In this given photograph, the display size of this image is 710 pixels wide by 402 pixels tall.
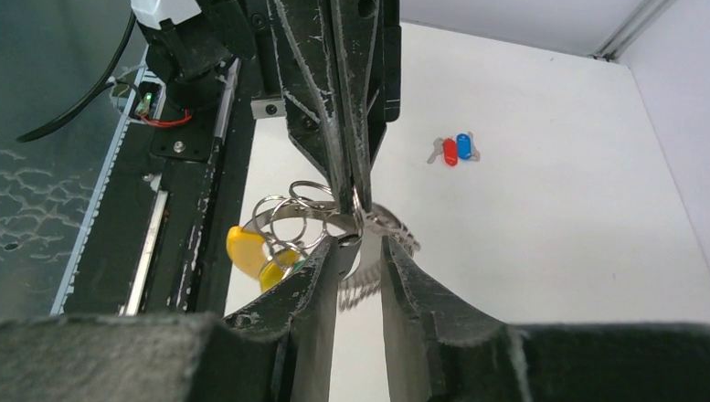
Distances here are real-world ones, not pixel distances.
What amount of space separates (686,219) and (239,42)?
0.724 meters

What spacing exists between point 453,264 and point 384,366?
15.8 cm

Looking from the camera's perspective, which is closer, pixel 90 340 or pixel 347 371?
pixel 90 340

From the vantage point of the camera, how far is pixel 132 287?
42.4 cm

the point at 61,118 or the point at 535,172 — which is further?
the point at 535,172

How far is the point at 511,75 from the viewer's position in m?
0.695

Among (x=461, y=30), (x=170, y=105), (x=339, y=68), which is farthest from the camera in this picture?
(x=461, y=30)

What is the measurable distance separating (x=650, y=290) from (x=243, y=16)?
62.8 centimetres

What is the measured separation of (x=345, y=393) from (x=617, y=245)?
452mm

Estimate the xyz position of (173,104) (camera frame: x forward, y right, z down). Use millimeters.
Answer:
(519, -239, -127)

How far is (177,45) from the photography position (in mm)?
414

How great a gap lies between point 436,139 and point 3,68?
1.921 ft

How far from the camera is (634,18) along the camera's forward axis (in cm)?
74.4

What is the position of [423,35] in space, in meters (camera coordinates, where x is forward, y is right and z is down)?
(0.696, 0.123, -0.296)

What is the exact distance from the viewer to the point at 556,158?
2.056 ft

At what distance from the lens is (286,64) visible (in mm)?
182

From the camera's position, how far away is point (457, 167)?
0.582 m

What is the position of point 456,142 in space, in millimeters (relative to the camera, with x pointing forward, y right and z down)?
(596, 155, -89)

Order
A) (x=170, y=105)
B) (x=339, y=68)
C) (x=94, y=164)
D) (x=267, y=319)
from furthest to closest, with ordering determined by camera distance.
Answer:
(x=170, y=105)
(x=94, y=164)
(x=339, y=68)
(x=267, y=319)

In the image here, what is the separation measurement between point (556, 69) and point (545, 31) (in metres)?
0.117

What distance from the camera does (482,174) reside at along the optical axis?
0.585 meters

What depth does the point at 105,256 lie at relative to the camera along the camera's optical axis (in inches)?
17.01

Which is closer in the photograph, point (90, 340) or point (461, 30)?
point (90, 340)
